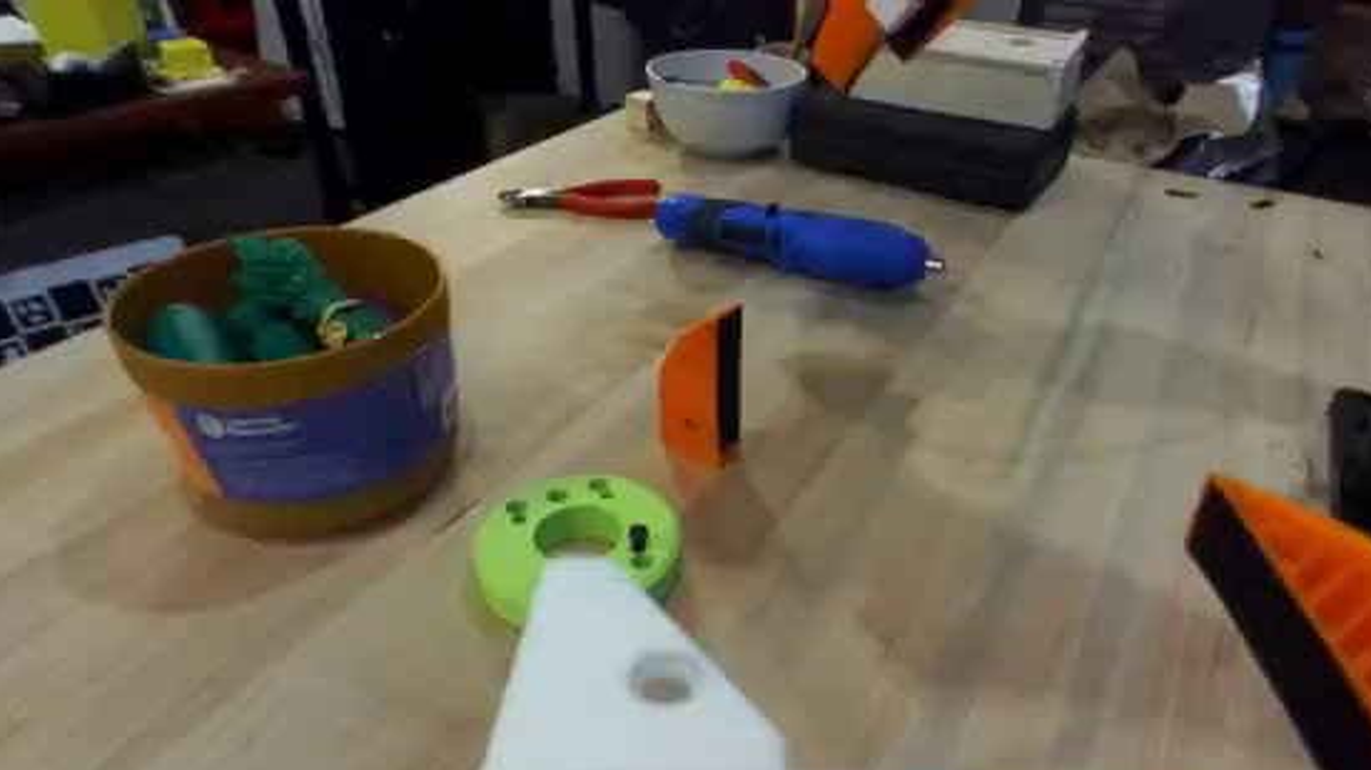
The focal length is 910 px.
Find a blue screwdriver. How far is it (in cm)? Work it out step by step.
Position in the image: (798, 237)
Endpoints: (791, 273), (803, 209)
Span in pixels = sqrt((803 - 791)^2 + (273 - 209)^2) = 65 px
Actual span: about 4.5 cm
Depth = focal length * actual span / span in pixels = 910 * 4.5 / 65 = 63.0 cm
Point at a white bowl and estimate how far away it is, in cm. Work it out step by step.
Position in the image: (726, 100)
Endpoints: (654, 103), (793, 103)
Span in pixels = 793 - 654 = 139 px
Actual span: about 12.8 cm
Depth = focal length * actual span / span in pixels = 910 * 12.8 / 139 = 83.8 cm
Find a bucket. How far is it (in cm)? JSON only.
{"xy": [302, 375], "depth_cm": 35.8}
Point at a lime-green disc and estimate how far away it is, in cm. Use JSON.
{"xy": [579, 539], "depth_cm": 41.7}
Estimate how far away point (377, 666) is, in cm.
35.9
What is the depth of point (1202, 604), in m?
0.406
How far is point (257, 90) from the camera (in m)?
1.400
